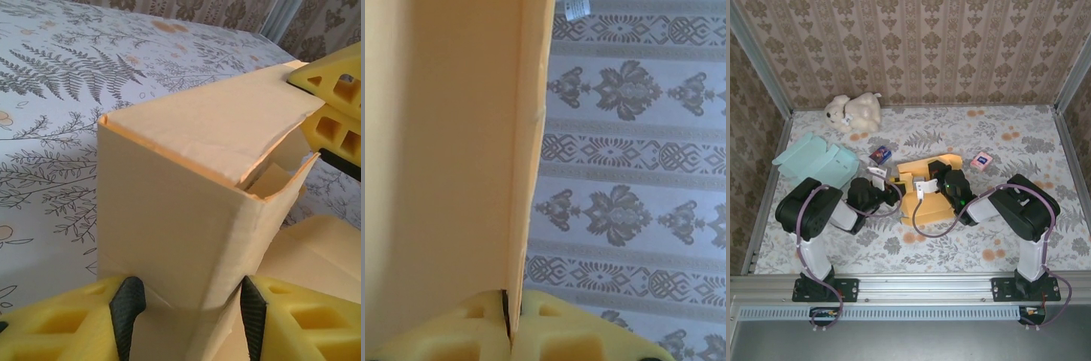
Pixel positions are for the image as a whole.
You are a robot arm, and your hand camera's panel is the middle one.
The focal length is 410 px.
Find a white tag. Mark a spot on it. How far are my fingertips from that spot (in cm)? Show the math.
Where the fingertips would meet: at (509, 312), depth ≈ 9.3 cm
White tag: at (576, 5), depth ≈ 41.7 cm
Forward = object depth − fingertip depth = 41.7 − 9.3 = 32.4 cm
Right of the fingertips ≈ 7.3 cm
Down from the fingertips ≈ -19.0 cm
Distance = √(forward² + right² + down²) = √(32.4² + 7.3² + (-19.0)²) = 38.3 cm
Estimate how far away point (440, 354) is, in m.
0.071
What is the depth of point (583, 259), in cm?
46.4
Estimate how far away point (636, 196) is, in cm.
45.7
